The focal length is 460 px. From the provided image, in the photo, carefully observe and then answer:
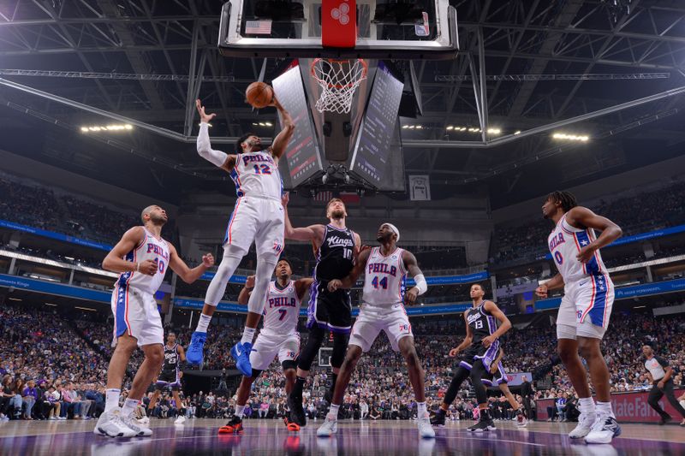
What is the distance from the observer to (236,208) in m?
4.18

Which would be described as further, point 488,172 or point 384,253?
point 488,172

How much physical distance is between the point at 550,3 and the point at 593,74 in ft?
15.1

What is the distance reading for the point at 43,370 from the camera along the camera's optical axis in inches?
774

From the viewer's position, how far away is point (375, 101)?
38.5 feet

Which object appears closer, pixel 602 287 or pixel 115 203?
pixel 602 287

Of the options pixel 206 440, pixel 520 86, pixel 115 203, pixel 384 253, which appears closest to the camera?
pixel 206 440

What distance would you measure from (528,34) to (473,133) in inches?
299

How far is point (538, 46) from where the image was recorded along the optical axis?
19.4 metres

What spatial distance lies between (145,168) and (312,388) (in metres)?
18.8

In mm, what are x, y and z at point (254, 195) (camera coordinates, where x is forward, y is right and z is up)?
(4250, -818, 303)

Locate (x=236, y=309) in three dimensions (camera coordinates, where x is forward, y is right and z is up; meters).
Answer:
(30.52, -7.08, -5.44)

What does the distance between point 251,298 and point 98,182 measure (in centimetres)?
3104

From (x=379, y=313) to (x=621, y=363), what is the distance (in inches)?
840

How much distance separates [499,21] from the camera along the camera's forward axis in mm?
19312

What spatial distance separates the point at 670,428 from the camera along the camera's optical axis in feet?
23.3

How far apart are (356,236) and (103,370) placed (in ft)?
69.5

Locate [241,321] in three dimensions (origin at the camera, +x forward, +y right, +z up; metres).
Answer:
(33.22, -7.39, -6.80)

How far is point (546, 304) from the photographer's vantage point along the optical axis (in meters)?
27.6

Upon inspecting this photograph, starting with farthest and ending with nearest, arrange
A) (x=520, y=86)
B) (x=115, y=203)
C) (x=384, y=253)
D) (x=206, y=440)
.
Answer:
1. (x=115, y=203)
2. (x=520, y=86)
3. (x=384, y=253)
4. (x=206, y=440)

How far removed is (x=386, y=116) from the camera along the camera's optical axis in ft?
39.5

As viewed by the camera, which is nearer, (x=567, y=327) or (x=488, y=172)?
(x=567, y=327)

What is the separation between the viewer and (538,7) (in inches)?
690
